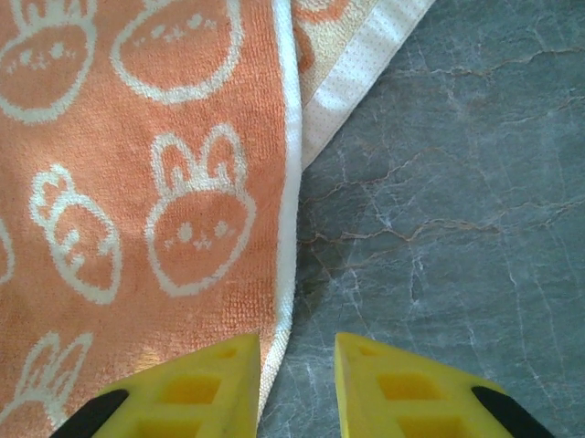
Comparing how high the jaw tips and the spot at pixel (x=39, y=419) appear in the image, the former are higher.
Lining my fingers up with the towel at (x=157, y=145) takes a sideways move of 5.3 centimetres left.
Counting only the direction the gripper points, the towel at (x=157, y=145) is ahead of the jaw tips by 6.5 centimetres.
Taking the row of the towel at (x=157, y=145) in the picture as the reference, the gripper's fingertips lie below it.
